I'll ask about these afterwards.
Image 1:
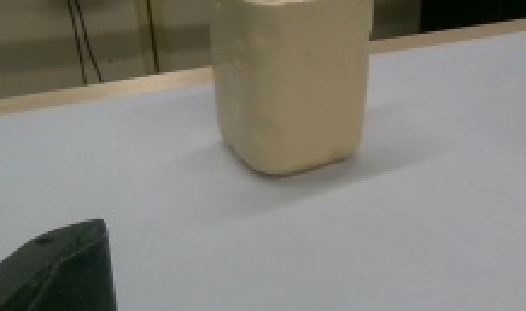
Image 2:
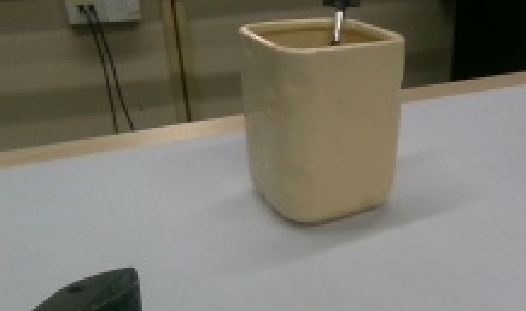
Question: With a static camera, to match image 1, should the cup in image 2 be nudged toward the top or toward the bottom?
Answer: Toward the top.

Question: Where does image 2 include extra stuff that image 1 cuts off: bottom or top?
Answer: Top.

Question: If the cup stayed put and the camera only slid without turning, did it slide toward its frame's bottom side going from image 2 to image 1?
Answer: Yes.

